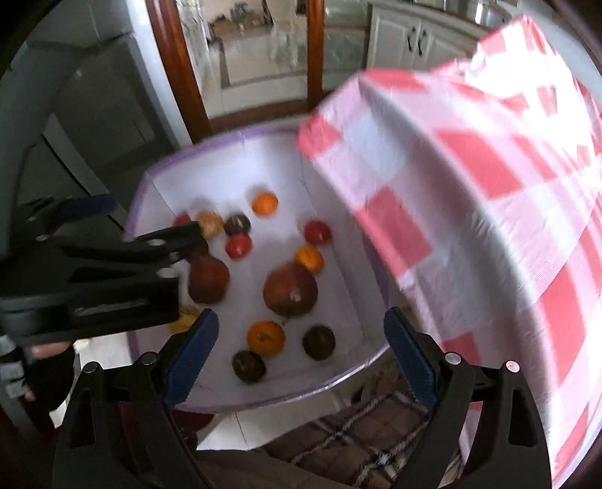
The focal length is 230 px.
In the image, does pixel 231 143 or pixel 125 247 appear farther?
pixel 231 143

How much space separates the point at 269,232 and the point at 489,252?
0.941 ft

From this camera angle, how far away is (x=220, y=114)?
1.292 m

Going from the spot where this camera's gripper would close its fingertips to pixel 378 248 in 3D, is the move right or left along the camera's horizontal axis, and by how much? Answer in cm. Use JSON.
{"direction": "right", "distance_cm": 5.1}

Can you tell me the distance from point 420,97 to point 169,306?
0.701ft

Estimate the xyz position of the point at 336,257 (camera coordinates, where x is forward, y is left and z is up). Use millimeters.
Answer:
(310, -46, -10)

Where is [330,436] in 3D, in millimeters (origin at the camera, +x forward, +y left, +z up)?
(171, -27, -182)

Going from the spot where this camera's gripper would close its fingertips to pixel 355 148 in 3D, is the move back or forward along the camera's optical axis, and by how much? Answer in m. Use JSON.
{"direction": "forward", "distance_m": 0.030}

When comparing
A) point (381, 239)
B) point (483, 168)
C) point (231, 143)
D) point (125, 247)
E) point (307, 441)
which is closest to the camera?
point (125, 247)

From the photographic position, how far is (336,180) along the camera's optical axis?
0.549 feet

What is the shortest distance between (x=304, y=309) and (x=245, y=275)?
10.2 centimetres

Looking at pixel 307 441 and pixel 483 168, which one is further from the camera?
pixel 307 441

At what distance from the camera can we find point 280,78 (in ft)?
5.044

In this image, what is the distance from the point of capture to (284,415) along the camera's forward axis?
61.1 cm

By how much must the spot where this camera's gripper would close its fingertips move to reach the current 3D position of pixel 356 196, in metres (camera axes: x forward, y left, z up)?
(0.032, -0.038, 0.075)

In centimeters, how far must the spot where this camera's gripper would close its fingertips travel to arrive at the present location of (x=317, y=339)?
14.4

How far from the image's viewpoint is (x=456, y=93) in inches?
6.20

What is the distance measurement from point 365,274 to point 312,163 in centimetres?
11.8

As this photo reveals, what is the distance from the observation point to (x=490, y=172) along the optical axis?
0.340ft

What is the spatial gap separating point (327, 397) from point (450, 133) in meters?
0.755

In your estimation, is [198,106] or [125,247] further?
[198,106]

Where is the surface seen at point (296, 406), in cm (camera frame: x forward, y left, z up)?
(62.5, 1.8, -50.1)

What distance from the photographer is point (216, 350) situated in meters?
0.260

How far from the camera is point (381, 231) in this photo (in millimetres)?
152

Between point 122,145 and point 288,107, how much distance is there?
105.5 cm

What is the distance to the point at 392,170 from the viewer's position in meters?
0.140

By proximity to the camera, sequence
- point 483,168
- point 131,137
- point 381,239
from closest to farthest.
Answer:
point 483,168 < point 381,239 < point 131,137
